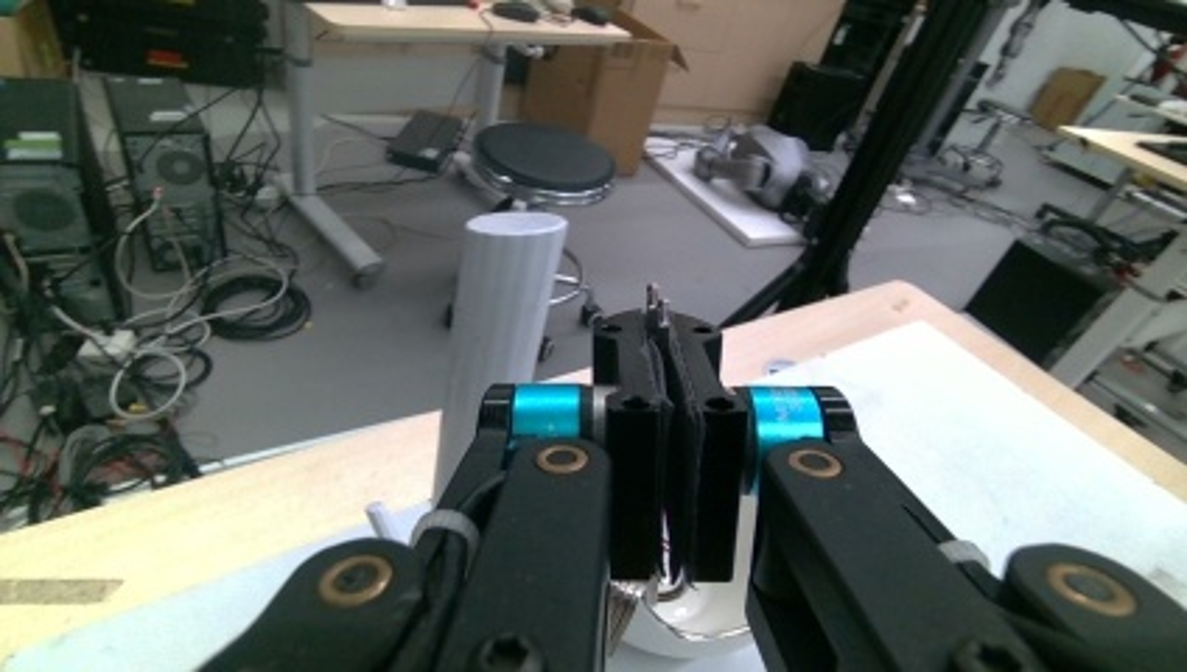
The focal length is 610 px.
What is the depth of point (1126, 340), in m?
1.705
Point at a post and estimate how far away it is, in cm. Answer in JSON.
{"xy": [499, 329], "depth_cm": 12.8}
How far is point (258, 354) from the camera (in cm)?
129.2
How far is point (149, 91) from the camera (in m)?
1.356
